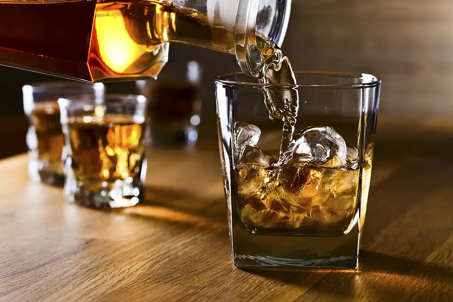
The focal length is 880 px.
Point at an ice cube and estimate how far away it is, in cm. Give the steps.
Position in the image: (317, 148)
Edges: (285, 151), (345, 146)
Apparent size = √((345 − 285)² + (151 − 146)²) = 60 px
Real size ≈ 3.0 cm
Distance from the camera = focal length × real size / apparent size = 880 × 3.0 / 60 = 44.0 cm
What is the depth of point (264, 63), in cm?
46.2
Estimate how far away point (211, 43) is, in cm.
45.8
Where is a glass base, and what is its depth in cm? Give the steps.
Position in the image: (295, 250)
Edges: (233, 248), (357, 251)
Apparent size = √((357 − 233)² + (251 − 248)²) = 124 px
Real size ≈ 6.3 cm
Distance from the camera = focal length × real size / apparent size = 880 × 6.3 / 124 = 44.7 cm
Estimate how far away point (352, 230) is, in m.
0.45
